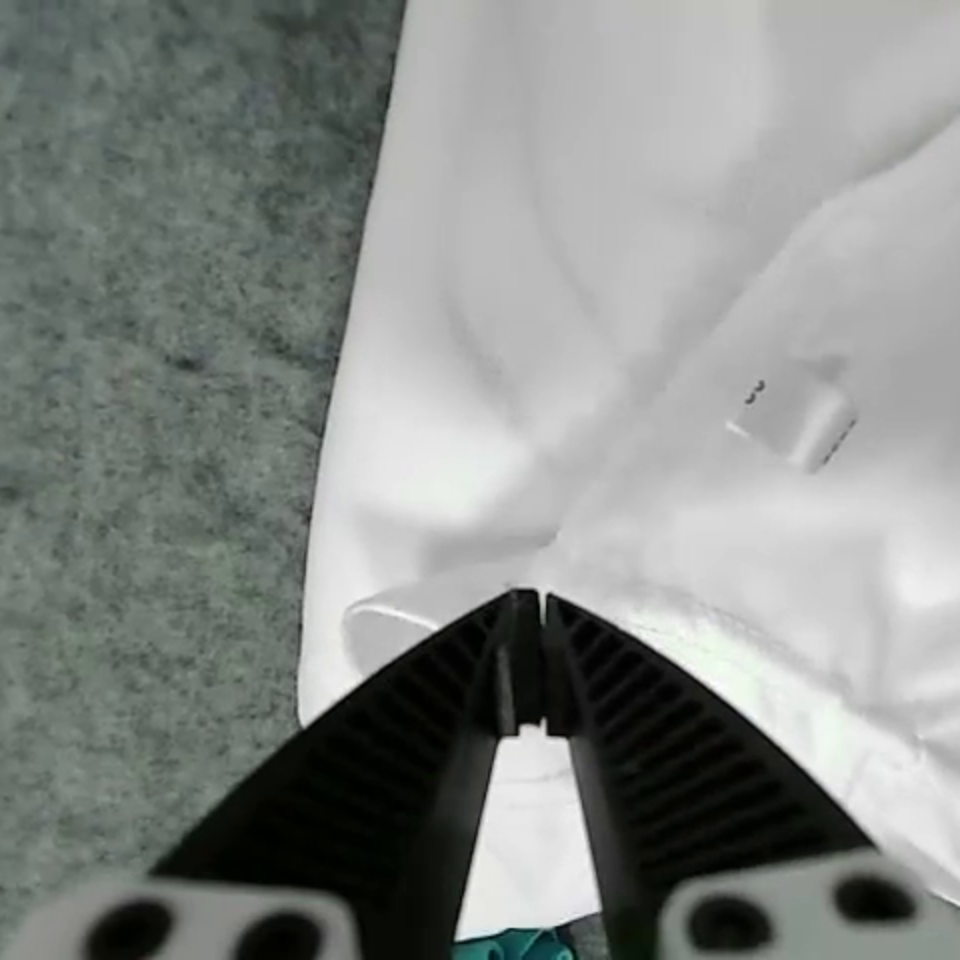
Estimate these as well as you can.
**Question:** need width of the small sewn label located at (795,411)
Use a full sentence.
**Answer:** The real width of the small sewn label located at (795,411) is roughly 1.8 cm.

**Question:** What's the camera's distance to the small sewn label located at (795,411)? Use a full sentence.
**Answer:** In this image, the depth of the small sewn label located at (795,411) is roughly 16.0 cm.

